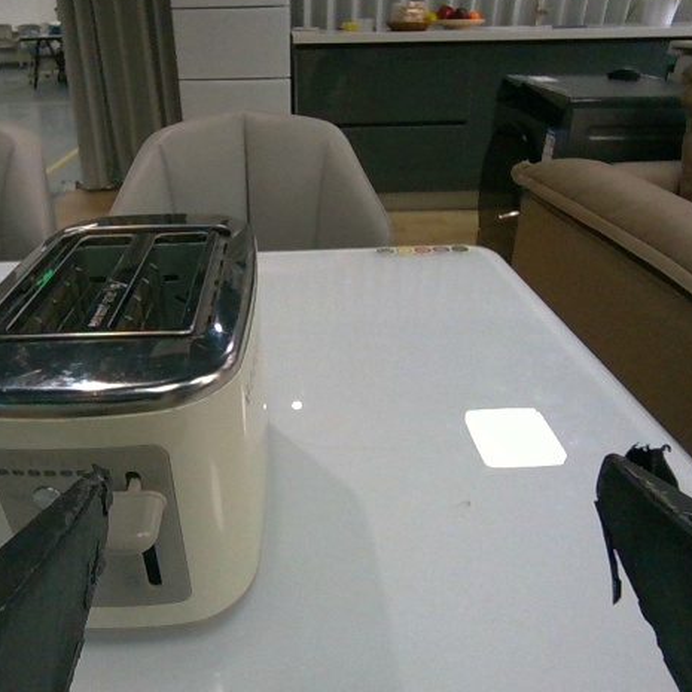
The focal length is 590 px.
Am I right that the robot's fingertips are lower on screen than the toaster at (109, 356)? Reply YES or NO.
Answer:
YES
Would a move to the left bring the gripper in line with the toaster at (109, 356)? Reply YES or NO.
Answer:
YES
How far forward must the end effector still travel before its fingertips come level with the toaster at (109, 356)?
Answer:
6.1 inches
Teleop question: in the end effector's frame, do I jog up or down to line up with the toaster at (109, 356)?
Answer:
down
